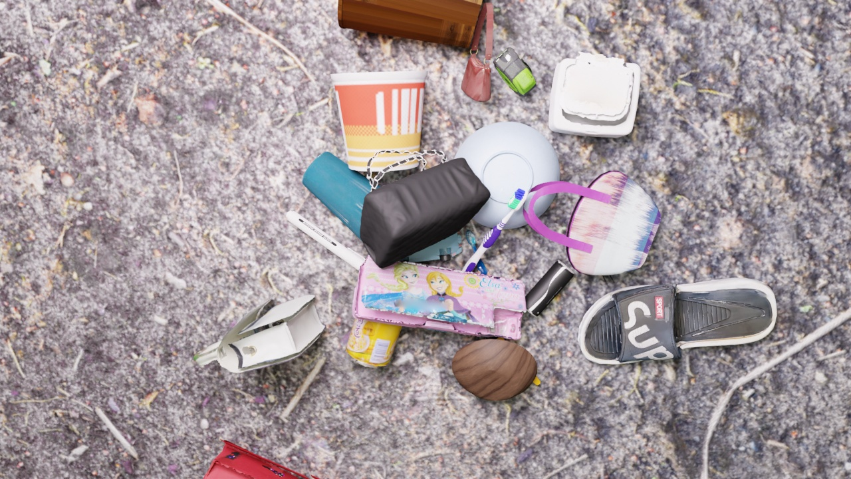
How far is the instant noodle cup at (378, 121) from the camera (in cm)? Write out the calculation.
Edge pixels: (377, 72), (377, 171)
Real size: about 13.1 cm
Apparent size = 171 - 72 = 99 px
Focal length: about 610 px
Depth = focal length * real size / apparent size = 610 * 13.1 / 99 = 80.7 cm
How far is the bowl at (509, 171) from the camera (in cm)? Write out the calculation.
Edge pixels: (473, 219), (558, 159)
Real size: about 13.9 cm
Apparent size = sqrt((558 - 473)^2 + (219 - 159)^2) = 104 px
Depth = focal length * real size / apparent size = 610 * 13.9 / 104 = 81.5 cm
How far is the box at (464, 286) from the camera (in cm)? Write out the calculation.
Edge pixels: (354, 290), (523, 312)
Real size: about 22.5 cm
Apparent size = sqrt((523 - 354)^2 + (312 - 290)^2) = 170 px
Depth = focal length * real size / apparent size = 610 * 22.5 / 170 = 80.7 cm
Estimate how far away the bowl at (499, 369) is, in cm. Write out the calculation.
Edge pixels: (451, 369), (537, 369)
Real size: about 11.7 cm
Apparent size = 537 - 451 = 86 px
Depth = focal length * real size / apparent size = 610 * 11.7 / 86 = 83.0 cm
